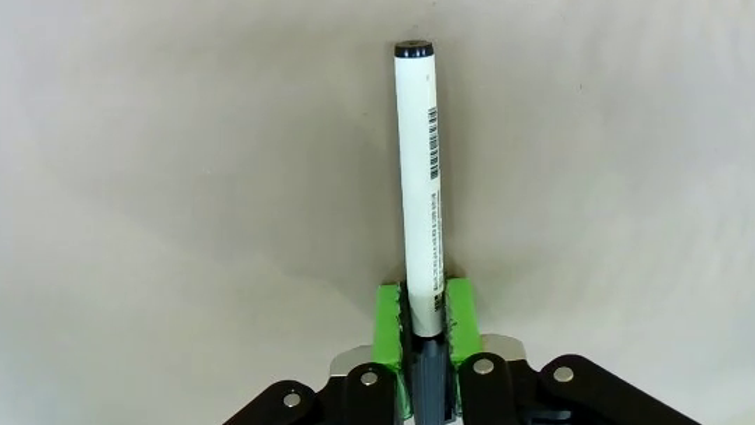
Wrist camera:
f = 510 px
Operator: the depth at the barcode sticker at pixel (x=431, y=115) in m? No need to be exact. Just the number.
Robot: 0.13
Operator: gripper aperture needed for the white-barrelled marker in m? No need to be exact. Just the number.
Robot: 0.01
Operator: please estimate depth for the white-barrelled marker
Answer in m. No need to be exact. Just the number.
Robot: 0.12
